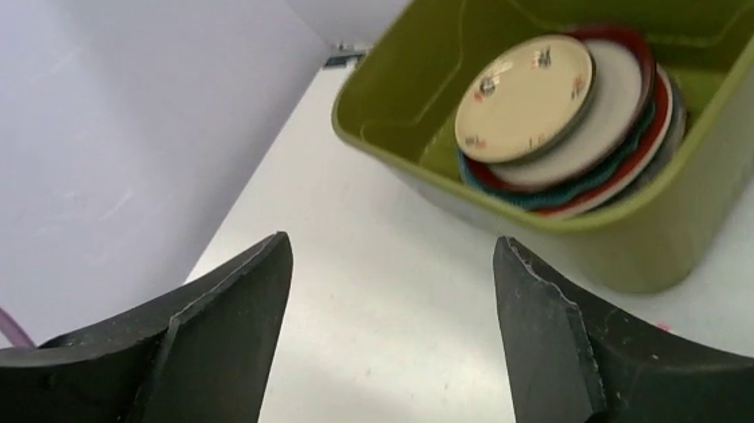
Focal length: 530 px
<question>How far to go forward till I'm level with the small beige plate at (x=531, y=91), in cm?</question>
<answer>33cm.</answer>
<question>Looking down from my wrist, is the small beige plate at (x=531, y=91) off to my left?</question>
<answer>No.</answer>
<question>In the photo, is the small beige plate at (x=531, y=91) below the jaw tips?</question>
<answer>No.</answer>
